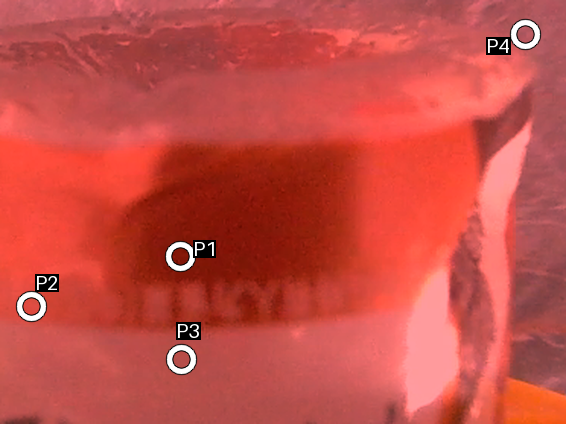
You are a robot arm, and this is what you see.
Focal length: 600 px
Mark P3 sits 1.8 inches from the camera.
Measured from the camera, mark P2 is 1.9 inches away.
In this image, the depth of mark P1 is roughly 1.8 inches.
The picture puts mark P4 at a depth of 4.4 inches.
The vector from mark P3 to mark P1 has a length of 0.3 inches.
